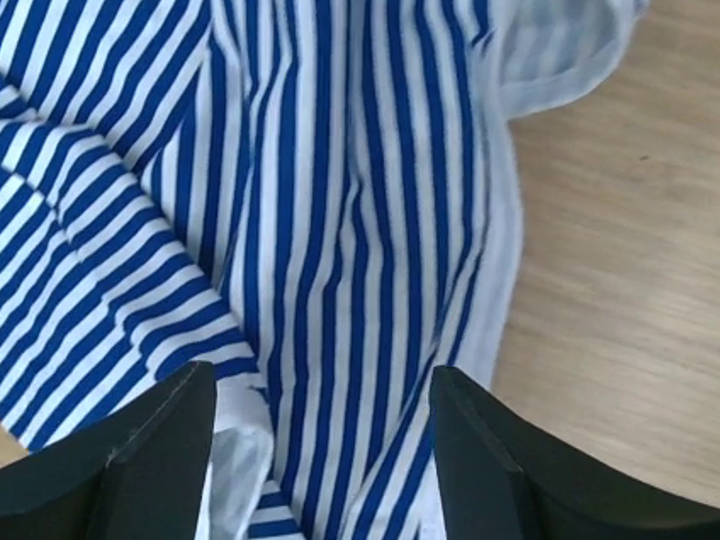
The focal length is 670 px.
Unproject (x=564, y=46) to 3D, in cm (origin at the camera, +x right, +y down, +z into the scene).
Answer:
(5.6, -6.1, 18.7)

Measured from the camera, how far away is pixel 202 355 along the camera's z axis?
191 millimetres

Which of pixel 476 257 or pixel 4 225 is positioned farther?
pixel 4 225

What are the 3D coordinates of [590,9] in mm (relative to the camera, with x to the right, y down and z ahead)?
(61, -69, 182)

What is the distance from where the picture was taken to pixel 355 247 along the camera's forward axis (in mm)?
210

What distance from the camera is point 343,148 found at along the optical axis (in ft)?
0.631

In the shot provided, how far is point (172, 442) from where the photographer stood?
0.108 m

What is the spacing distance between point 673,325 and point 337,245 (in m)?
0.105

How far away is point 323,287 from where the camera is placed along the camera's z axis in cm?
21.0

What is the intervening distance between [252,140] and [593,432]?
0.141 metres

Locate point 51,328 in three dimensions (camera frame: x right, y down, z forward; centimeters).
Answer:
(-10.6, 2.0, 22.4)

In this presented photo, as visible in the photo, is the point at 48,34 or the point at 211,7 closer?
the point at 211,7

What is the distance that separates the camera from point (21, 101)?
0.230 metres

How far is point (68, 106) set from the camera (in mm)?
228

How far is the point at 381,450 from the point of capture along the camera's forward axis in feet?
0.730

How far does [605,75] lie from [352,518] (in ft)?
0.486

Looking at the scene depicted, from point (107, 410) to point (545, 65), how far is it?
177 mm

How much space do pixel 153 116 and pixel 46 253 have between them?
0.059 m

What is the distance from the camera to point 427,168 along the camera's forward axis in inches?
7.99

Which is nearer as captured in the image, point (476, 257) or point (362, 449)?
point (476, 257)

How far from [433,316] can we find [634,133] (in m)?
0.081
